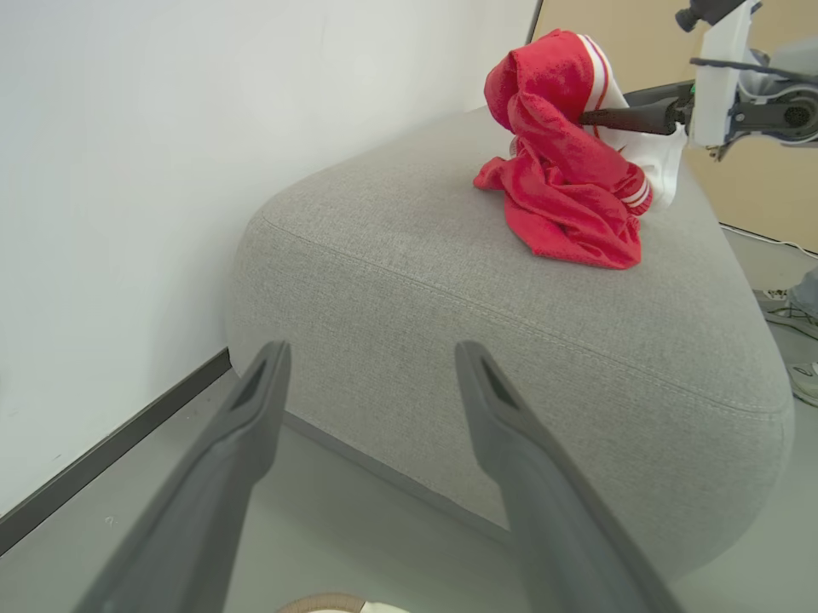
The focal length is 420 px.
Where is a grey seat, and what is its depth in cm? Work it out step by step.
Pixel: (484, 280)
Opposite edges: (243, 236), (794, 410)
Apparent span = √((794 − 243)² + (410 − 236)²) = 578 px
Physical span ≈ 49.5 cm
Depth = focal length × physical span / apparent span = 420 × 49.5 / 578 = 36.0 cm
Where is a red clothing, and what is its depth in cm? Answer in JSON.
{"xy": [561, 195], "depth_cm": 36.2}
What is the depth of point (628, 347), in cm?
30.9
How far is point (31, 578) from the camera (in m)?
0.400
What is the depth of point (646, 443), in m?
0.301
